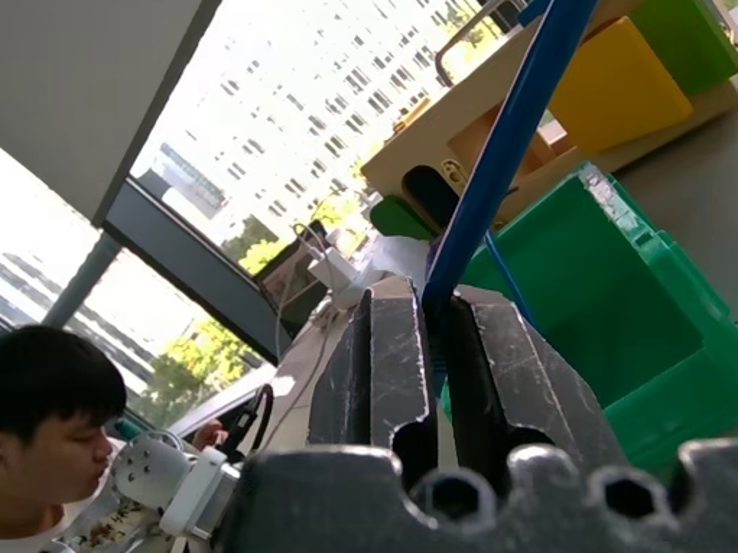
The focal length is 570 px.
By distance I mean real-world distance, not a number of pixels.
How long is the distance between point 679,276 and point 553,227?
0.138m

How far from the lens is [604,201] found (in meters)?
0.305

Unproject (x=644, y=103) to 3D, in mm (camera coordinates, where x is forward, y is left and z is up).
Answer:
(394, -194, 122)

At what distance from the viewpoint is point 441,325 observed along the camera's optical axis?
0.096m

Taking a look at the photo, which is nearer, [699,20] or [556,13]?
[556,13]

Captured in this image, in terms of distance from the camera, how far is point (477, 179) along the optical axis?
3.18 inches

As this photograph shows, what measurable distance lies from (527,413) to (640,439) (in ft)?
0.641

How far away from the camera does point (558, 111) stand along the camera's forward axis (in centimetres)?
44.3

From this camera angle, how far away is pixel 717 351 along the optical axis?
21.4 centimetres

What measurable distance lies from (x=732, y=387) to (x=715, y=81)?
10.60 inches

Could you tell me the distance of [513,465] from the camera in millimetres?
63

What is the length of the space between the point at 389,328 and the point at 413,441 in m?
0.018

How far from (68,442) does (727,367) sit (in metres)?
0.734

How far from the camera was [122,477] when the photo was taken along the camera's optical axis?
43.6 centimetres

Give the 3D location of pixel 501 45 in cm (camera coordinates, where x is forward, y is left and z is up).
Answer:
(45.3, -10.6, 18.5)

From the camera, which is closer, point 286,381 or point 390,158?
point 390,158

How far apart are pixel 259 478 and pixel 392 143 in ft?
1.694

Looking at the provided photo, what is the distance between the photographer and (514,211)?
530 millimetres

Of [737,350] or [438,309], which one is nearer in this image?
[438,309]

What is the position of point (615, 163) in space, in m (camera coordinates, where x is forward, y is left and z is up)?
(0.447, -0.196, 0.090)

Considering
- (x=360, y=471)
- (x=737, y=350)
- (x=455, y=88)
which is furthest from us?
(x=455, y=88)

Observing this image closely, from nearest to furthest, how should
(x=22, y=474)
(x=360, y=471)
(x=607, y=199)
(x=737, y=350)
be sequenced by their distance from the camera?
(x=360, y=471) → (x=737, y=350) → (x=607, y=199) → (x=22, y=474)

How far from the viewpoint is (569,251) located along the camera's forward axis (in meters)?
0.362
